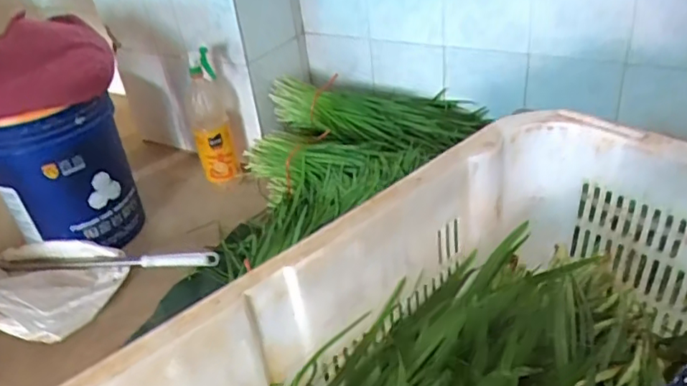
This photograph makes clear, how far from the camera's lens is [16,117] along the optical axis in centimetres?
104.8

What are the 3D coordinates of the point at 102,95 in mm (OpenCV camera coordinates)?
(-466, -188, 1104)

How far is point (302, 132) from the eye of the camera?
1427 mm

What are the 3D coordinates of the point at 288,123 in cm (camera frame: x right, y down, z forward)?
(-13.8, -17.4, 142.2)

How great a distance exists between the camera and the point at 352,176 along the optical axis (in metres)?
1.190

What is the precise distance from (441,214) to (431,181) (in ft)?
0.128

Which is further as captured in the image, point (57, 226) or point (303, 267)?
point (57, 226)

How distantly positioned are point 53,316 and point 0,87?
0.436m

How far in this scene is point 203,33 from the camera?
1.282 metres

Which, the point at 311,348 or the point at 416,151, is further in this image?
the point at 416,151

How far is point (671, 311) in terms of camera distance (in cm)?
51.9

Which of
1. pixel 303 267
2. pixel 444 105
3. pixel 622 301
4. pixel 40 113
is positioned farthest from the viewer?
pixel 444 105

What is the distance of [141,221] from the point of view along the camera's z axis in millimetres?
1380

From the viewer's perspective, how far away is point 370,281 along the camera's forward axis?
1.480 feet

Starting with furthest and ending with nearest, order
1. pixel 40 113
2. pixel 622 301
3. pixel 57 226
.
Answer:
pixel 57 226 → pixel 40 113 → pixel 622 301

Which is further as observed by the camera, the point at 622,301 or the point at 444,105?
the point at 444,105

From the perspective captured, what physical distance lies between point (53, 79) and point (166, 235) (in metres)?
0.486

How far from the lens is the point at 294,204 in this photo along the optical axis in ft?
3.880

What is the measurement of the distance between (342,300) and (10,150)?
0.926 metres

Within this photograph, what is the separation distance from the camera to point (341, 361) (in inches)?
18.18

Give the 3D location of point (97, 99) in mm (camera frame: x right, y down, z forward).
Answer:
(-477, -181, 1107)

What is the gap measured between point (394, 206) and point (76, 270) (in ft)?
3.224

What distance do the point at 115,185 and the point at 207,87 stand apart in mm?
291
